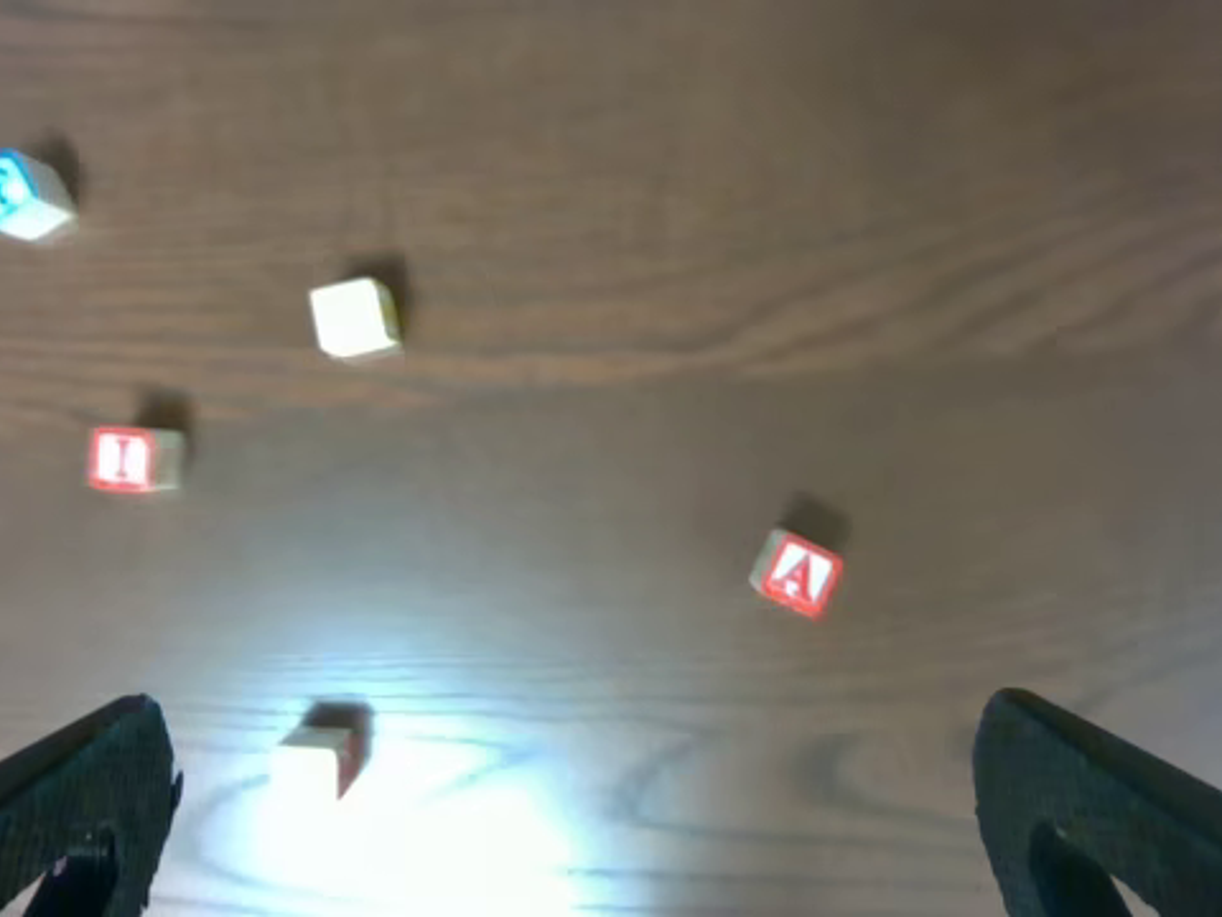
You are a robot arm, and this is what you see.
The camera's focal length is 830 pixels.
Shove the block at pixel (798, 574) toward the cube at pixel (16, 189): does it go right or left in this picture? Left.
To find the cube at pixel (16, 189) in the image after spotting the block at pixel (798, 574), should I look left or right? Left.
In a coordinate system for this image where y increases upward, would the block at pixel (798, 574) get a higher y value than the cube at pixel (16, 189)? No.
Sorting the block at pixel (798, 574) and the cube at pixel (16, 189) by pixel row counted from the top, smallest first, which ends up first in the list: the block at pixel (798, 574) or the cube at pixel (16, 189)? The cube.
